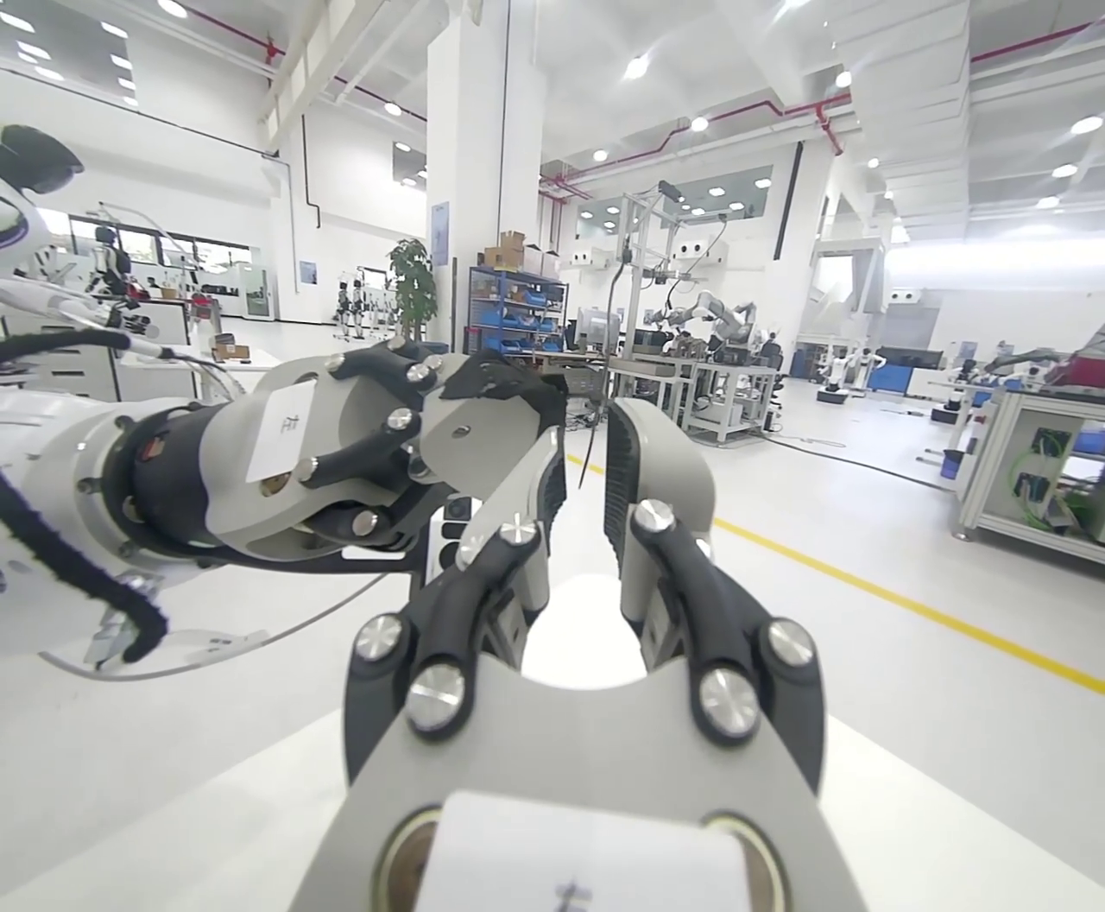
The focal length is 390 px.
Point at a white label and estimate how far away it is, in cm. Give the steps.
Location: (501, 853)
Edges: (432, 851), (741, 851)
Size in the image = 741 - 432 = 309 px
True size ≈ 3.4 cm
Depth = focal length * true size / size in the image = 390 * 3.4 / 309 = 4.3 cm
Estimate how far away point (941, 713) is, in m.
1.19
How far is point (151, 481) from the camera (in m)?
0.13
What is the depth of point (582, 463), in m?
2.96
